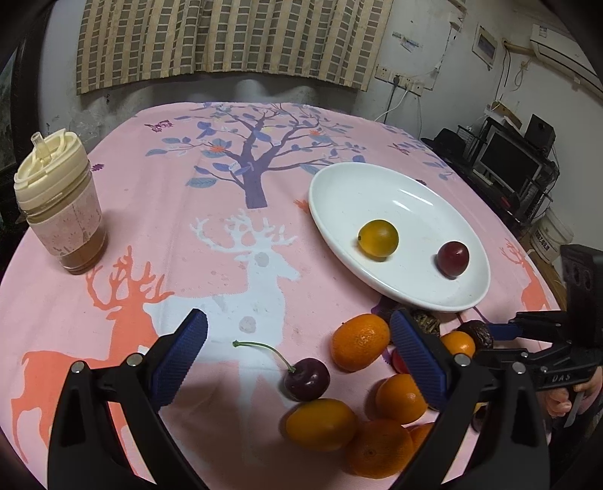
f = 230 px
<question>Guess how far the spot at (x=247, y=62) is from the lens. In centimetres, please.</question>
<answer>Roughly 75.2 cm.</answer>
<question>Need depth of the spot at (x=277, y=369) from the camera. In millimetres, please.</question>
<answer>Roughly 145 mm.</answer>
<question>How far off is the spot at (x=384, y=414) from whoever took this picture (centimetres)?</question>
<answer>Roughly 11.6 cm.</answer>
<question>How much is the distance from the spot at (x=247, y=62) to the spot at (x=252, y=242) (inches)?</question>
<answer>Roughly 38.5 in.</answer>
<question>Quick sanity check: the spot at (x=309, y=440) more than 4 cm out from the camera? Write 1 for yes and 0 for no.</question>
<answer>1</answer>
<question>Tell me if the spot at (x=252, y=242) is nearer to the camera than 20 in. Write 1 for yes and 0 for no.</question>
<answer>1</answer>
